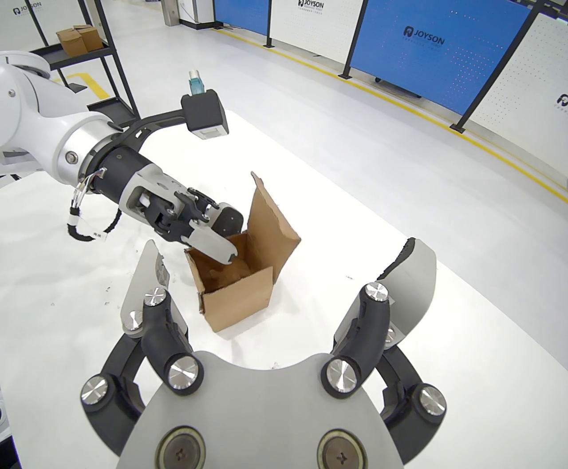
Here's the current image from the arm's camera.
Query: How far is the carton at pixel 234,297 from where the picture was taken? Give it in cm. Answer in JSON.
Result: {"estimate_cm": 22.1}
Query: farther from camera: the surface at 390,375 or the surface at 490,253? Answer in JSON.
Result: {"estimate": "surface at 490,253"}
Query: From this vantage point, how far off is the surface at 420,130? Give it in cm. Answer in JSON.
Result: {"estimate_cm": 180.5}
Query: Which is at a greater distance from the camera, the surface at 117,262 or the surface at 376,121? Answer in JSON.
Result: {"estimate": "surface at 376,121"}
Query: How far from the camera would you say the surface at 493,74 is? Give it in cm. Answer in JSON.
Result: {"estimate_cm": 151.4}
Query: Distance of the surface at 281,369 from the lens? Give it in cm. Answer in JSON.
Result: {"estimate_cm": 6.0}
